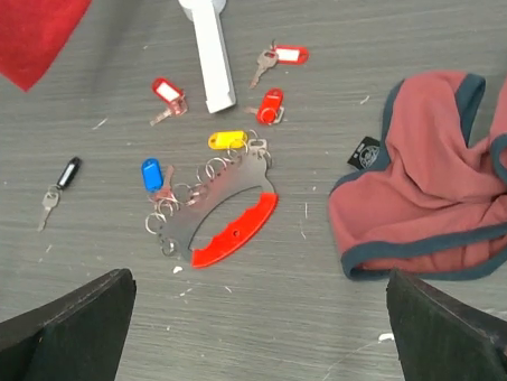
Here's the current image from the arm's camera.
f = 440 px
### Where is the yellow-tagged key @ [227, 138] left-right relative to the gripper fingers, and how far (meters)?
left by 0.041

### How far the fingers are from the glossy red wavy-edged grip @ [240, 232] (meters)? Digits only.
0.314

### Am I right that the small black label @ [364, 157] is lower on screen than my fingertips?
no

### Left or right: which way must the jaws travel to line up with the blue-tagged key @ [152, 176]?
left

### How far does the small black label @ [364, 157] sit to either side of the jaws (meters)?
right by 0.103

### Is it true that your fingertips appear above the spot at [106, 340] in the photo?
yes

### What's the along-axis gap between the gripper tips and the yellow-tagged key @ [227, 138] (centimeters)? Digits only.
31.8

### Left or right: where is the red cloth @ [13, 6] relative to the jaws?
left

